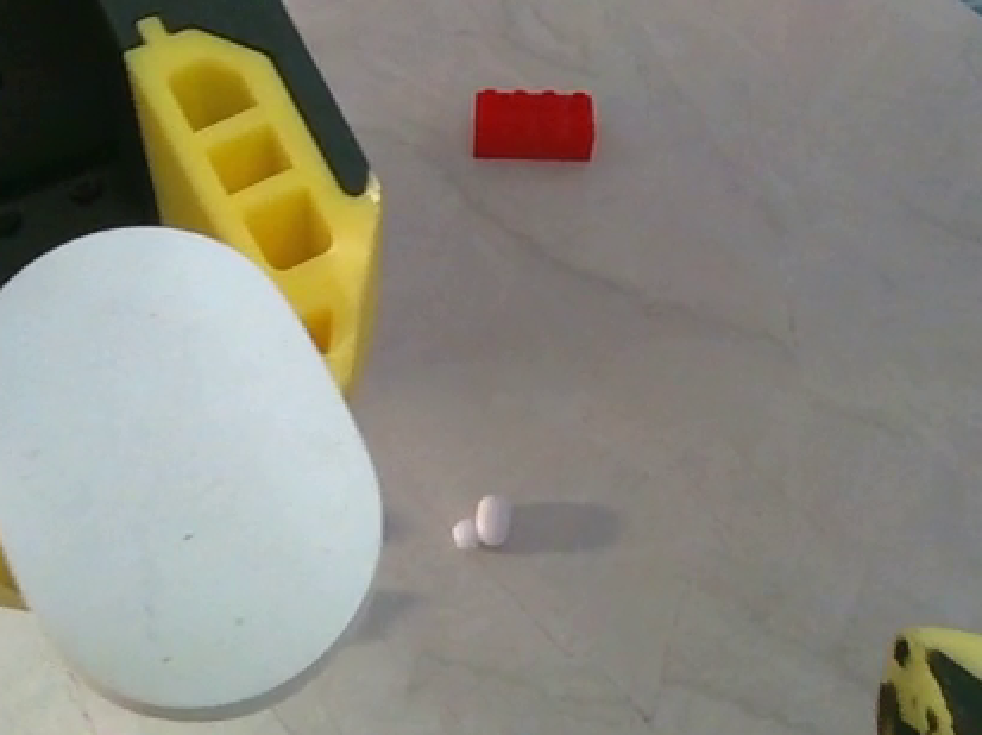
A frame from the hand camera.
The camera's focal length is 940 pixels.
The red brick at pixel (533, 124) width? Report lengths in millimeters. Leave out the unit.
36
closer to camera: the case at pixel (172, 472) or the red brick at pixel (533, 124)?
case
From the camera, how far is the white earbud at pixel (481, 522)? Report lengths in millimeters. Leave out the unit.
384
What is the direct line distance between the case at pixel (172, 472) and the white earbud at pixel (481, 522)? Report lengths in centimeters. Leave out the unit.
29.6
